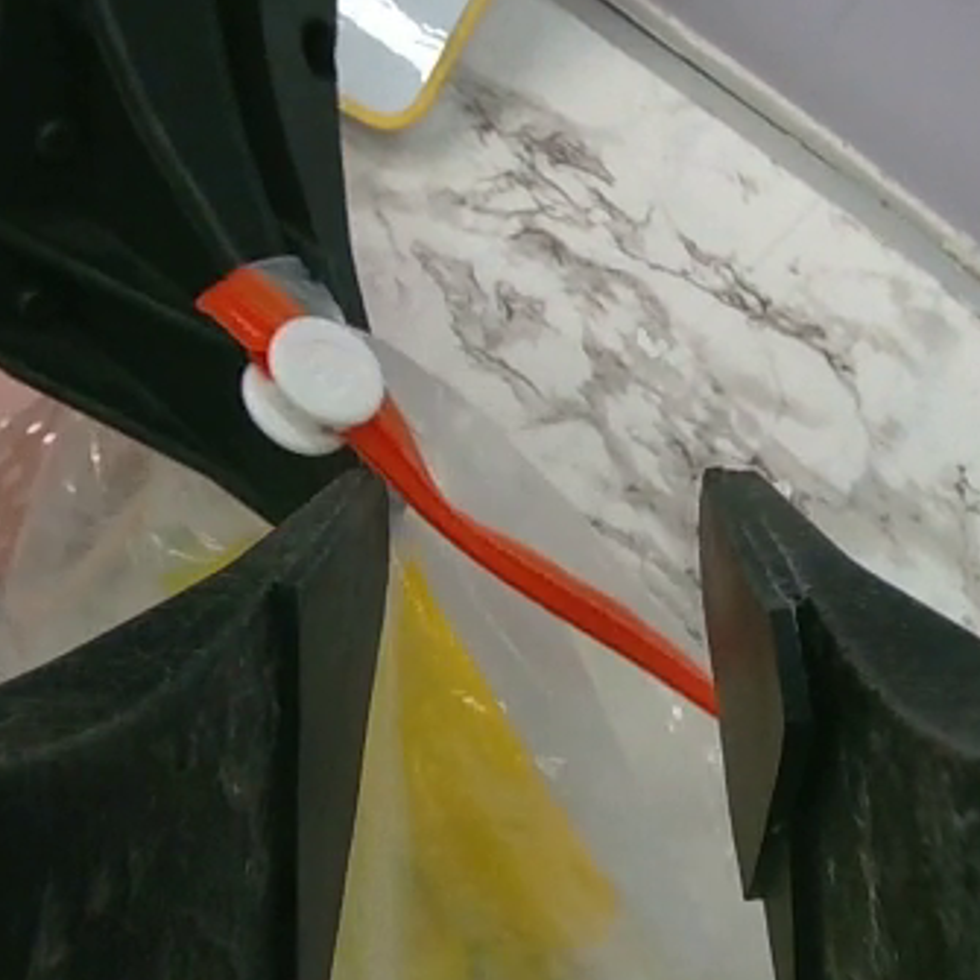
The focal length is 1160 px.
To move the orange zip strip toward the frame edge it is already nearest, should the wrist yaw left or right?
Right
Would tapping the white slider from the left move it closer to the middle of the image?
Yes
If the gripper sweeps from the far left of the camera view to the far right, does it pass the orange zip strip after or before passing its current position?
Before
